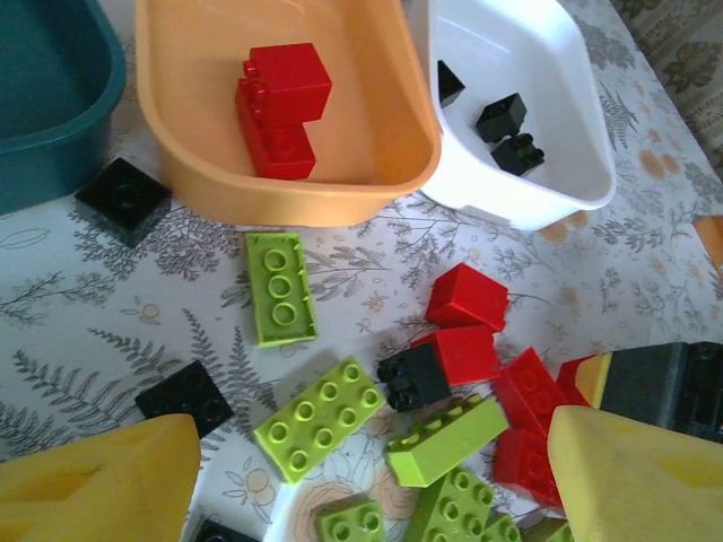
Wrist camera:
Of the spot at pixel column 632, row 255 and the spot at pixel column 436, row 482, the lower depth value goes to the spot at pixel column 436, row 482.
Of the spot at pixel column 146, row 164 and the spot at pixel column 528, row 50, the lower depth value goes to the spot at pixel column 146, row 164.
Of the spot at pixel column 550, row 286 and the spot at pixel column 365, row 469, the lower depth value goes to the spot at pixel column 365, row 469.
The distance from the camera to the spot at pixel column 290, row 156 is 263 mm.
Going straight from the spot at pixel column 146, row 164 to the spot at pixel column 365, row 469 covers 209 mm.
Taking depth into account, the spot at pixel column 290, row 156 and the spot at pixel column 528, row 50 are 309 mm apart.
